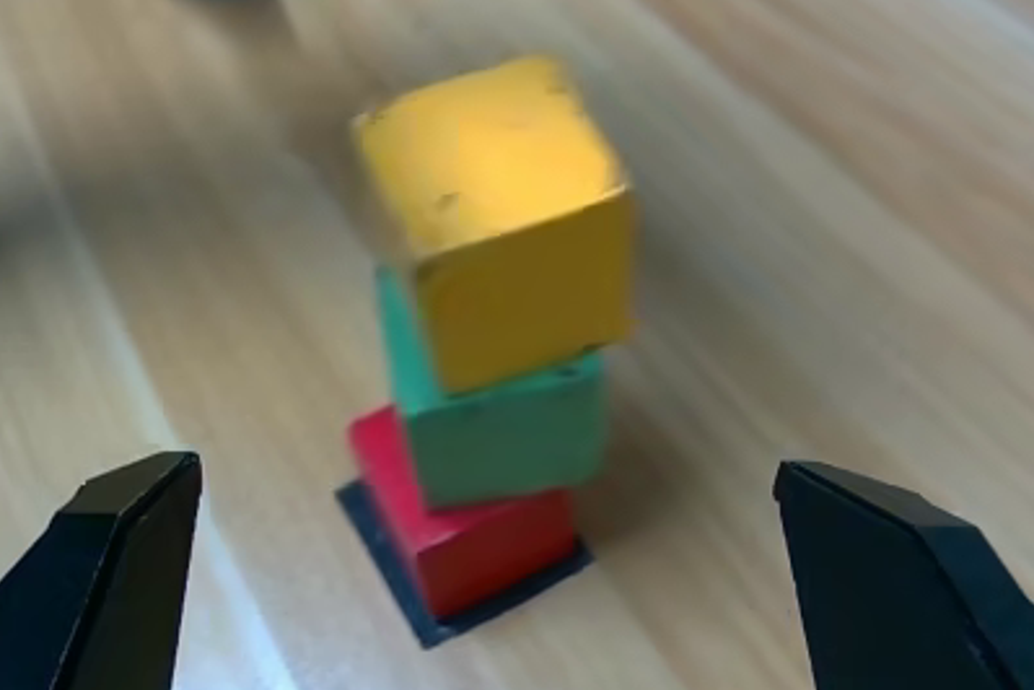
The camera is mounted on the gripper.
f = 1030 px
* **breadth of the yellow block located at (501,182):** 0.039 meters
